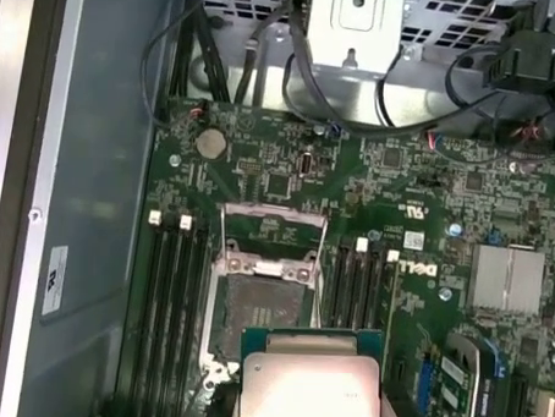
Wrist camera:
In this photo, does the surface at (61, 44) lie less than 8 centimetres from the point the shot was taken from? no
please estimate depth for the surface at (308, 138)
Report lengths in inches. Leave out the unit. 13.1
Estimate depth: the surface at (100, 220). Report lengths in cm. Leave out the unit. 26.3
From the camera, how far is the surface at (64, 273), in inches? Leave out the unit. 9.0
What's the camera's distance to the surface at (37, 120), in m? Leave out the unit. 0.182
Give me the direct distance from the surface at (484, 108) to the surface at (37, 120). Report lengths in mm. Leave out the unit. 274
